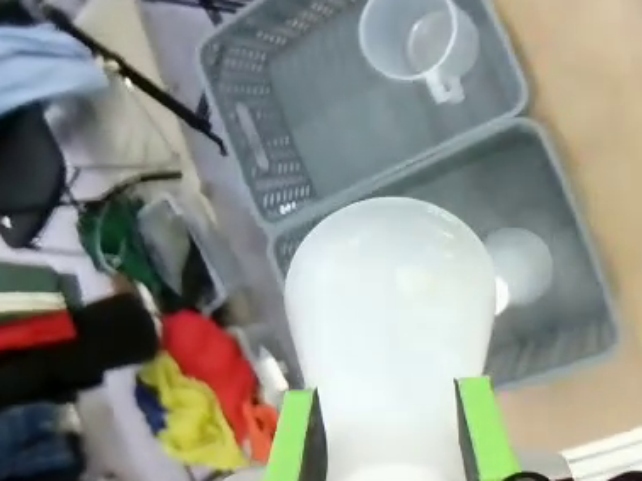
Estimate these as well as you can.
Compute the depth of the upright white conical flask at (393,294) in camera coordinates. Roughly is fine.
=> 0.18m
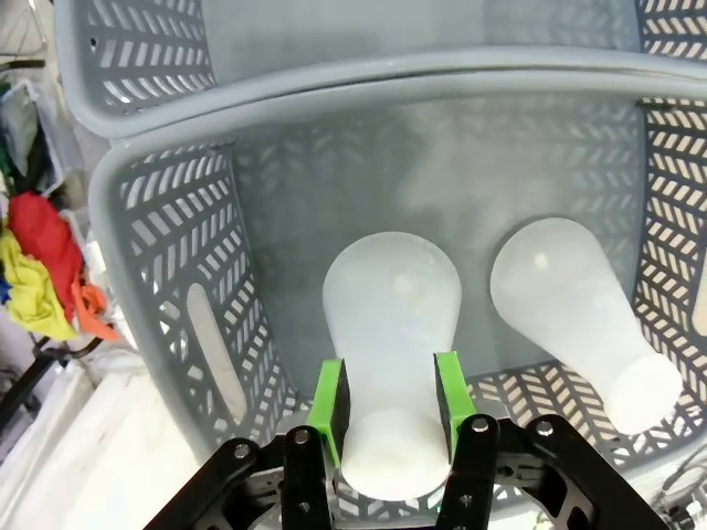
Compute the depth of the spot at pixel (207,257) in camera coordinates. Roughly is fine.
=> 0.20m
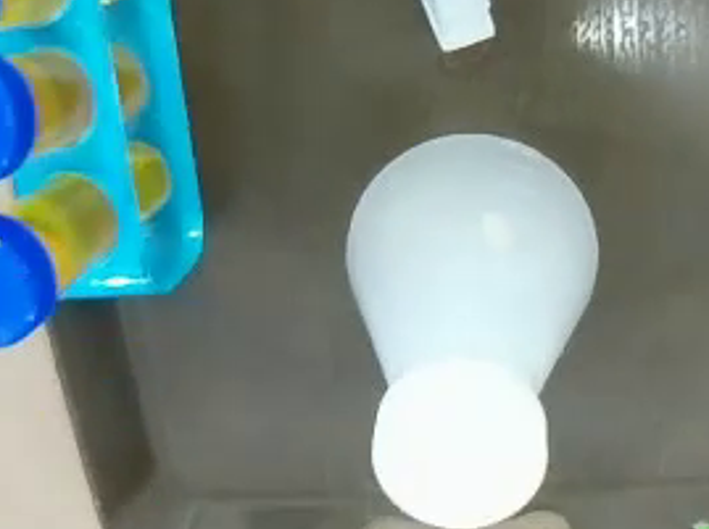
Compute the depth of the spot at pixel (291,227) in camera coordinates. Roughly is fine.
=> 0.34m
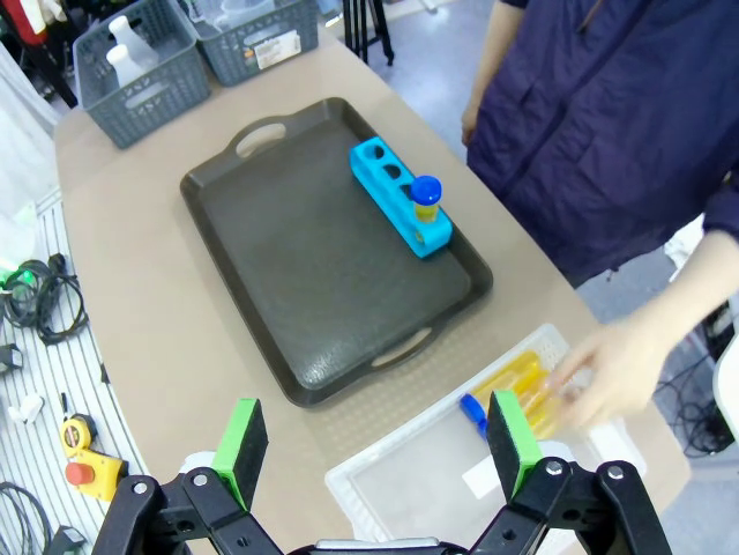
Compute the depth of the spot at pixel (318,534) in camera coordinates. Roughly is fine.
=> 0.42m
